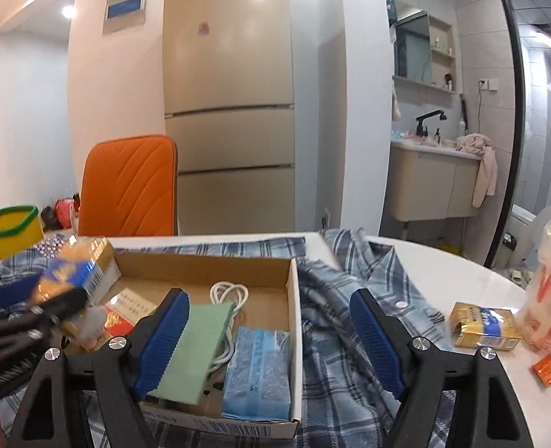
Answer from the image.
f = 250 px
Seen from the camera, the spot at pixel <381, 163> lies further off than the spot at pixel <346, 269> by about 81.0 cm.
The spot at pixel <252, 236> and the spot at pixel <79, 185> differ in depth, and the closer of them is the spot at pixel <252, 236>.
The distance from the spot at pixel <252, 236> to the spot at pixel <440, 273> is 30.7 cm.
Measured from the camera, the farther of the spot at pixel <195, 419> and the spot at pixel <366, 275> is the spot at pixel <366, 275>.
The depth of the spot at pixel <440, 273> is 30.8 cm.
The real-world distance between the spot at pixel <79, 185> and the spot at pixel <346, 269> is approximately 186.3 cm.
